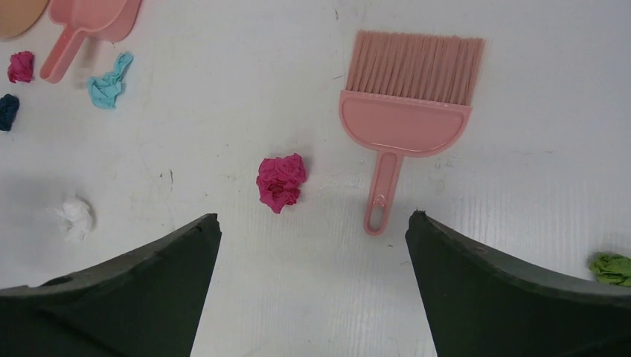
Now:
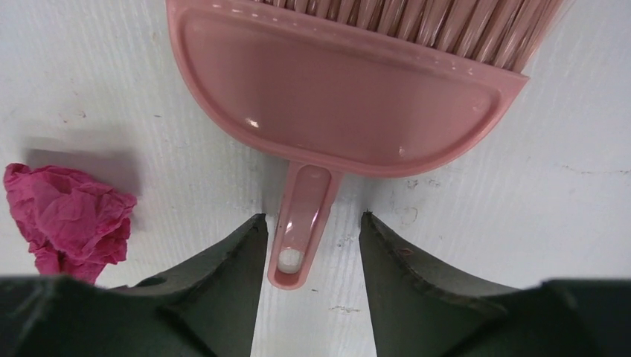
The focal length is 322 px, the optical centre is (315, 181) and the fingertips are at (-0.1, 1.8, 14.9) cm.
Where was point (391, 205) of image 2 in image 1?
[429, 179]
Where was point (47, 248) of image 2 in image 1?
[268, 190]
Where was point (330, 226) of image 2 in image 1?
[398, 189]
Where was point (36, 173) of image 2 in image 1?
[272, 160]
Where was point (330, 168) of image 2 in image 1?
[396, 153]
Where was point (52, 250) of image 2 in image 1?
[270, 190]
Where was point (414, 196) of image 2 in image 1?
[440, 173]
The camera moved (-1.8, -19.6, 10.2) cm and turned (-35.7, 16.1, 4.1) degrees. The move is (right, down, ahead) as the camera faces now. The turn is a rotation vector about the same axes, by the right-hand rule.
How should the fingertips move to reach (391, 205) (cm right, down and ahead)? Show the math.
Same point in image 1: (429, 179)
Lens distortion: small
With the camera's turn undone = (429, 179) rotated by (35.7, -16.1, -4.1) degrees = (337, -54)
Shift in y = -54 − 205 = -259 px
Pixels from centre = -54 − 181 = -235 px
Depth = (focal length × move down − pixels from centre × move ahead) ÷ shift = (322 × (-19.6) − (-235) × 10.2) ÷ (-259) = (-6311.2 − (-2397)) ÷ (-259) = -3914.2 ÷ (-259) = 15.1 cm
Right of the camera = (x − centre x) × depth ÷ focal length = (391 − 315) × 15.1 ÷ 322 = 3.6 cm
Down from the camera = (y − centre y) × depth ÷ focal length = (205 − 181) × 15.1 ÷ 322 = 1.1 cm
Offset = (right, down, depth) − fingertips = (3.6, 1.1, 15.1) − (-0.1, 1.8, 14.9) = (3.7, -0.7, 0.2) cm
Between the fingers? maybe
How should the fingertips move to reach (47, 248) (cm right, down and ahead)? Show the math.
Same point in image 1: (268, 190)
Lens distortion: small
With the camera's turn undone = (268, 190) rotated by (35.7, -16.1, -4.1) degrees = (136, -41)
Shift in y = -41 − 248 = -289 px
Pixels from centre = -41 − 181 = -222 px
Depth = (focal length × move down − pixels from centre × move ahead) ÷ shift = (322 × (-19.6) − (-222) × 10.2) ÷ (-289) = (-6311.2 − (-2264.4)) ÷ (-289) = -4046.8 ÷ (-289) = 14.0 cm
Right of the camera = (x − centre x) × depth ÷ focal length = (47 − 315) × 14.0 ÷ 322 = -11.7 cm
Down from the camera = (y − centre y) × depth ÷ focal length = (248 − 181) × 14.0 ÷ 322 = 2.9 cm
Offset = (right, down, depth) − fingertips = (-11.7, 2.9, 14.0) − (-0.1, 1.8, 14.9) = (-11.6, 1.1, -0.9) cm
Between the fingers? no
